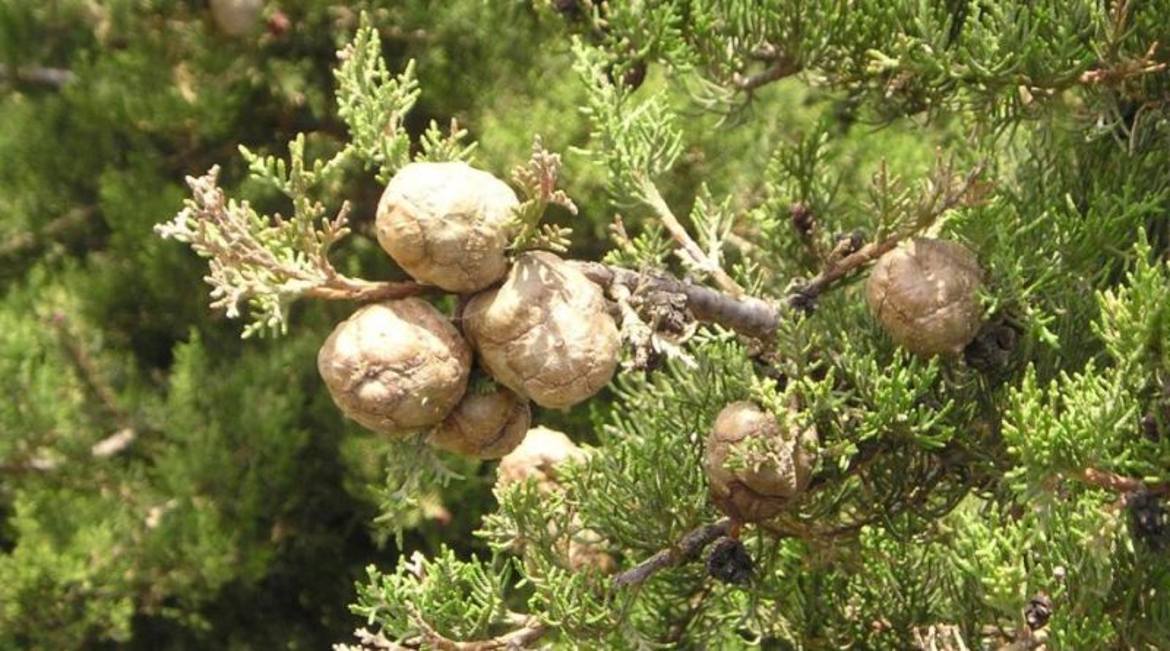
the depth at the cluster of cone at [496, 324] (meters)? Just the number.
0.423
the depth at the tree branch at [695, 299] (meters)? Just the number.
0.466
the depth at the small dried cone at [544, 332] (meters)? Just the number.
0.422
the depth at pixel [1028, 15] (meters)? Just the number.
0.480
